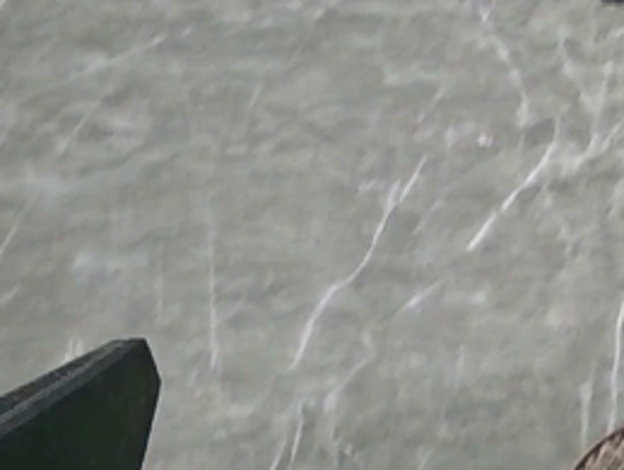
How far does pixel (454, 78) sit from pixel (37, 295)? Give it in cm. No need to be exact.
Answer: 24
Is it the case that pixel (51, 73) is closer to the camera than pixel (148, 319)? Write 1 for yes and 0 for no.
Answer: 0
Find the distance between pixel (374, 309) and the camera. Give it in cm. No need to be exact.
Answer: 43
